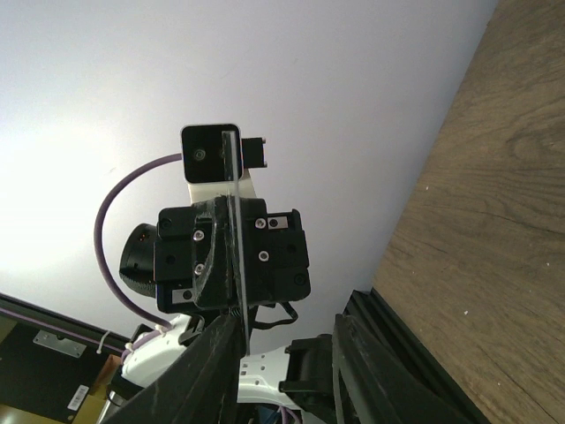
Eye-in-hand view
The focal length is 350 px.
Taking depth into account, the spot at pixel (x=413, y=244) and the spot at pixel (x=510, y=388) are 11 inches apart.
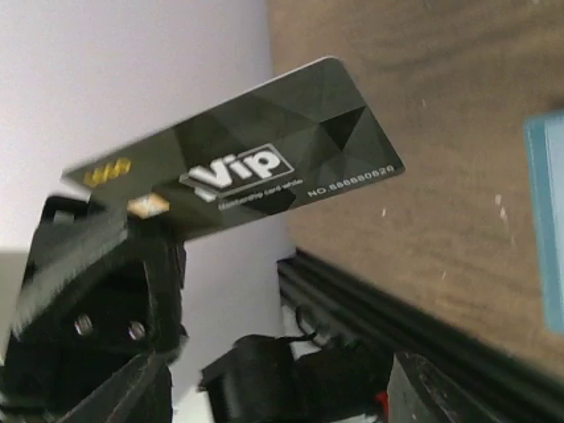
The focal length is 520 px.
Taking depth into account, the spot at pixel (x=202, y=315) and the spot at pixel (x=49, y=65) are 16 inches apart.
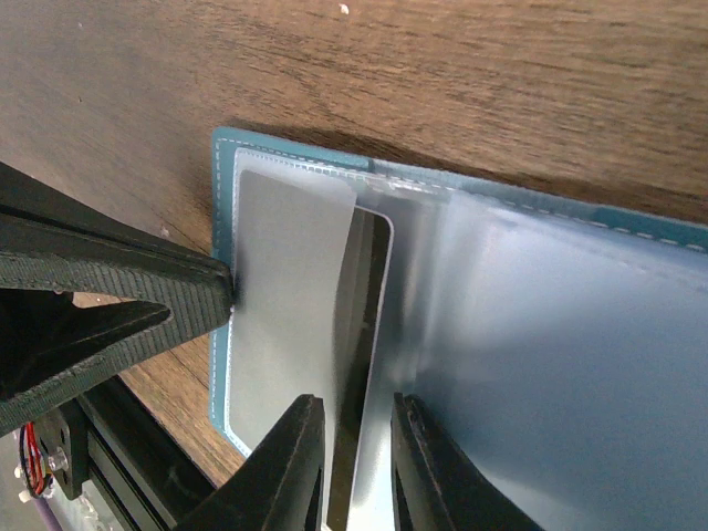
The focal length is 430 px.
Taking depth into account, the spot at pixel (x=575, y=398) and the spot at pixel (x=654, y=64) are 2 inches apart.
